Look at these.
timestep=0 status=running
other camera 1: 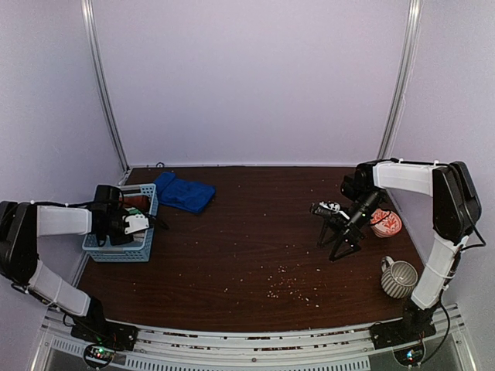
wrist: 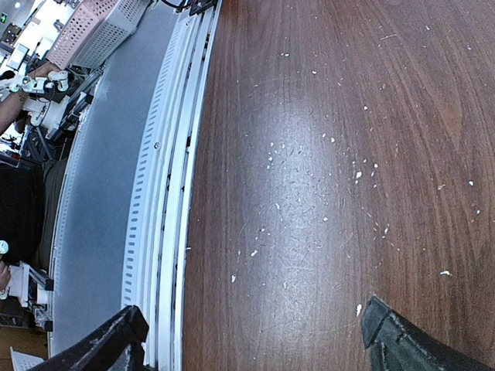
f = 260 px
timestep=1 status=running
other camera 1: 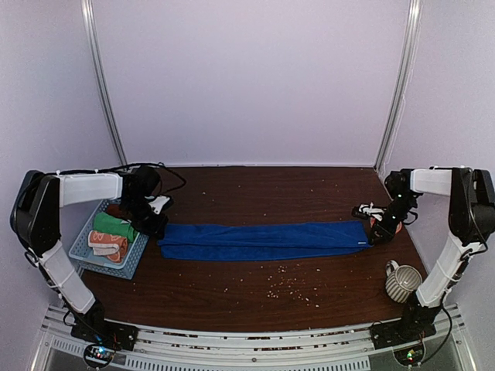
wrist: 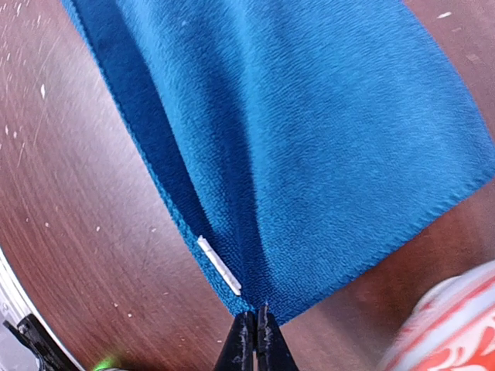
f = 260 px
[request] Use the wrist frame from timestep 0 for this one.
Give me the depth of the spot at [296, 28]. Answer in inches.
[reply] 11.1in.
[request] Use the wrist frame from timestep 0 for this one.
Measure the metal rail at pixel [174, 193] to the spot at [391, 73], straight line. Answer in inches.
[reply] 10.8in.
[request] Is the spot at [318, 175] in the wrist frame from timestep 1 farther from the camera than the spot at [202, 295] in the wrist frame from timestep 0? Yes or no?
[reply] No.
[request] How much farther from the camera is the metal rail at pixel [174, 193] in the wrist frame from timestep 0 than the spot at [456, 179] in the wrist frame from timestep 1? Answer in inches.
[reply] 8.8in.
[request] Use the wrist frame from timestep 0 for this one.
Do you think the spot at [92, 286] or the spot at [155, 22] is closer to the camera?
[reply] The spot at [92, 286].
